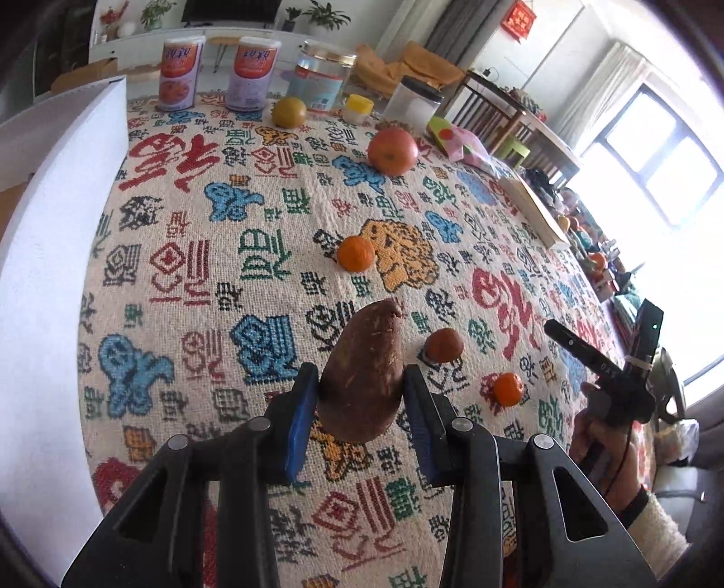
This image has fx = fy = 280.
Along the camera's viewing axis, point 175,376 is 5.9 inches out.
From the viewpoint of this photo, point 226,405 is 6.1 inches away.
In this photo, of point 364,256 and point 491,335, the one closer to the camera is point 364,256.
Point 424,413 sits 3.5 inches from the camera.
